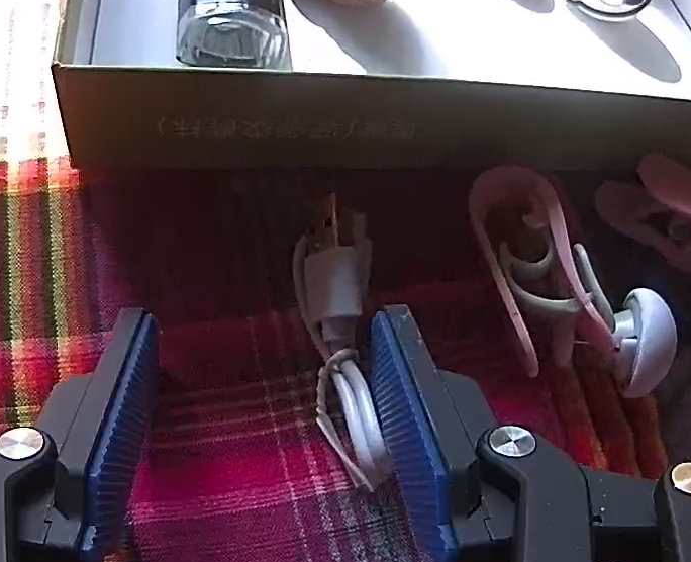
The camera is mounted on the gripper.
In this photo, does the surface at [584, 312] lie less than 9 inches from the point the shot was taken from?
Yep.
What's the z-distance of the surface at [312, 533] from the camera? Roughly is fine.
5 inches.
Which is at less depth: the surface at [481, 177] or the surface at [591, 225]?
The surface at [481, 177].
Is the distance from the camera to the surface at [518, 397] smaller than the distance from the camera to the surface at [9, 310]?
Nope.
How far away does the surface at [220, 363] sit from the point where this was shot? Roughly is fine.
5 inches.
